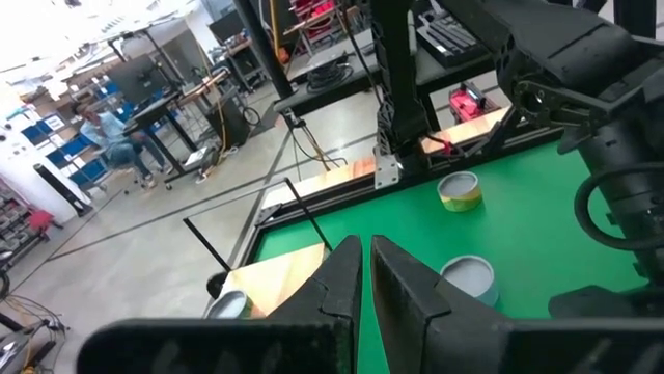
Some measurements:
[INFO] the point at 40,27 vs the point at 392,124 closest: point at 392,124
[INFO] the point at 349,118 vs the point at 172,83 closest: point at 349,118
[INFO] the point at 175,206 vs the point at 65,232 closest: point at 175,206
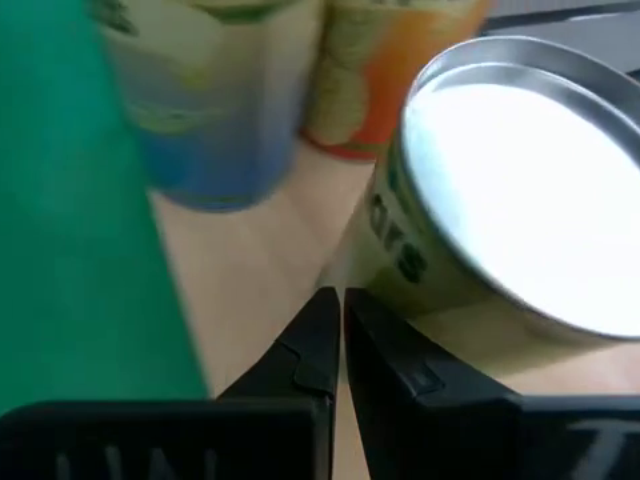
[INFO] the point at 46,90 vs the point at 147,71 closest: point at 147,71
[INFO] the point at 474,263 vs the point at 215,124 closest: point at 474,263
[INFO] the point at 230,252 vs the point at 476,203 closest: point at 476,203
